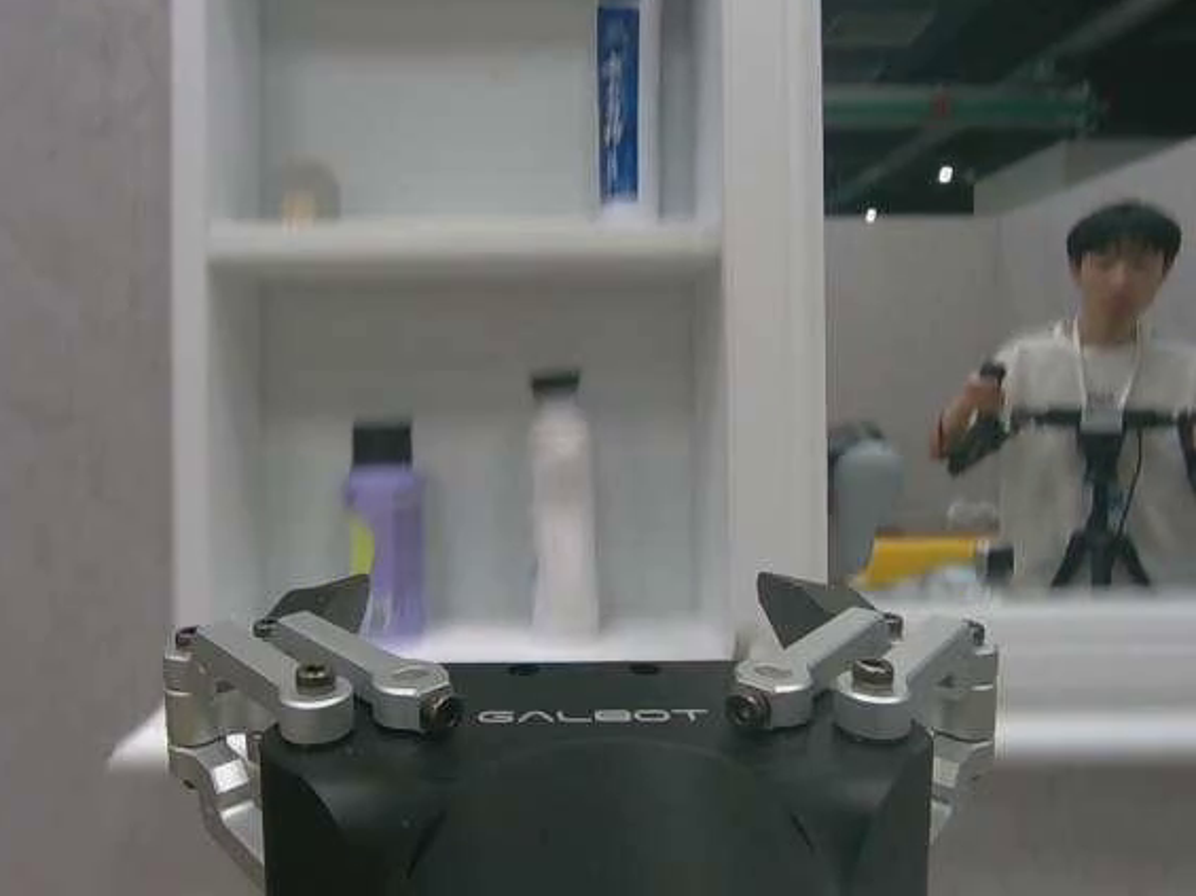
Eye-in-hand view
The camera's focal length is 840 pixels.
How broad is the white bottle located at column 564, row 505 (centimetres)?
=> About 3.4 cm.
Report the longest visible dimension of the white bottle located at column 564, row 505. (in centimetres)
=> About 14.4 cm.
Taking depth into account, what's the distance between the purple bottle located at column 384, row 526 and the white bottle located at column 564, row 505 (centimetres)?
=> About 9.9 cm.
